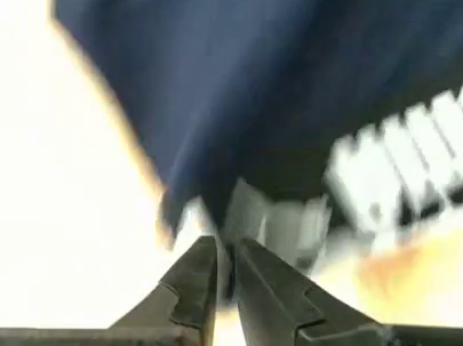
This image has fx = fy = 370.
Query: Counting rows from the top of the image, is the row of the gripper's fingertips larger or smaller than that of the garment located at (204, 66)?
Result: larger
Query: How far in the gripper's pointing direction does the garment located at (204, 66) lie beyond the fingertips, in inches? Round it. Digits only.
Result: 2
